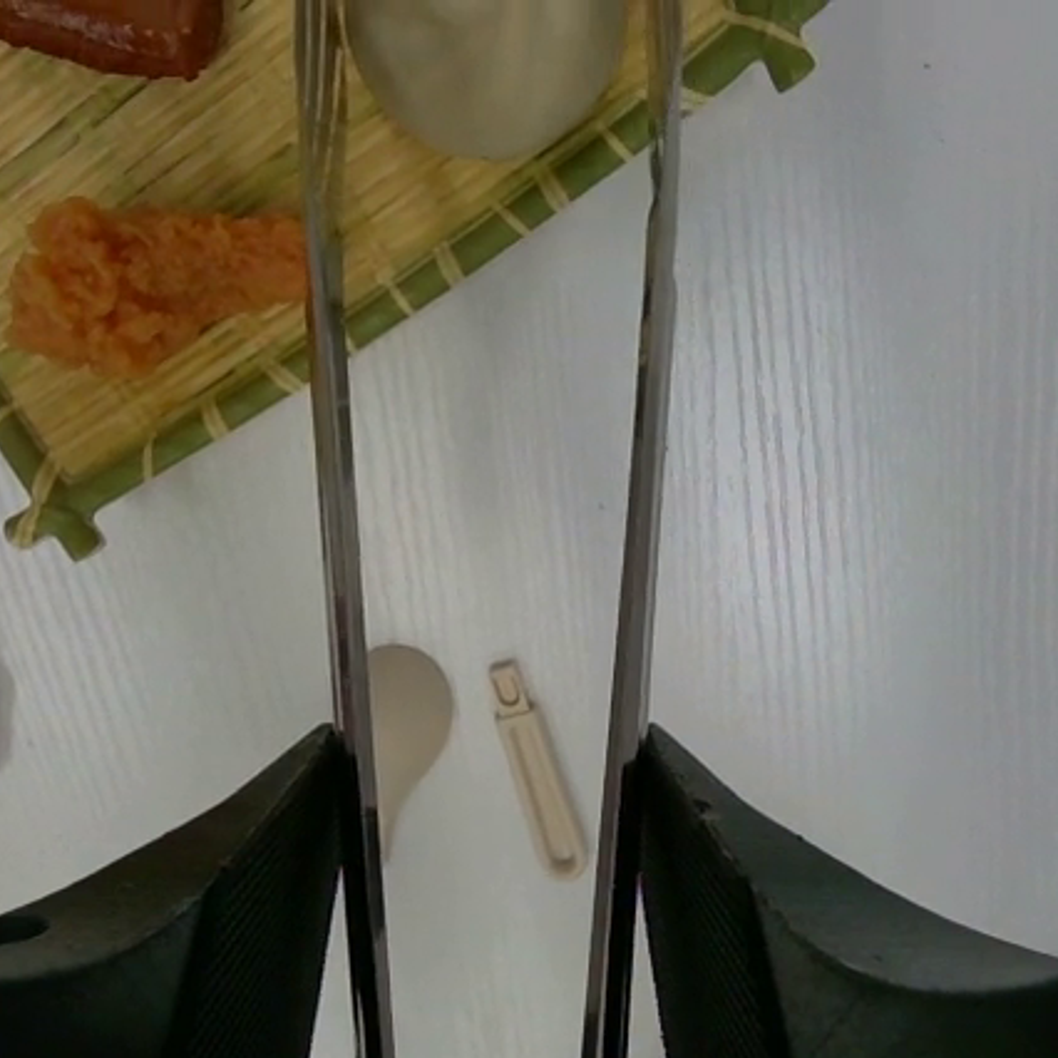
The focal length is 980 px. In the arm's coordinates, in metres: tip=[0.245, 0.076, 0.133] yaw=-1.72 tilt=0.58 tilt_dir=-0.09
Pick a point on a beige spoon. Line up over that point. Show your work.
Beige spoon: pixel (413, 701)
Spot straight below the gripper: (506, 547)
Offset right in the picture ~ -0.027 m
Offset up in the picture ~ -0.047 m
Picture right, in the arm's axes = (cos(yaw), sin(yaw)) = (cos(-1.72), sin(-1.72)) = (-0.149, -0.989)
Picture up, in the arm's axes = (-sin(yaw), cos(yaw)) = (0.989, -0.149)
Move = offset right * picture right + offset up * picture up = -0.027 * (-0.149, -0.989) + (-0.047) * (0.989, -0.149) = (-0.042, 0.034) m
Target = tip + move = (0.245, 0.076) + (-0.042, 0.034) = (0.203, 0.110) m
Distance to move = sqrt((-0.042)**2 + 0.034**2) = 0.054 m
Lined up to begin with (within 0.02 m)? 0.054 >= 0.02, so no
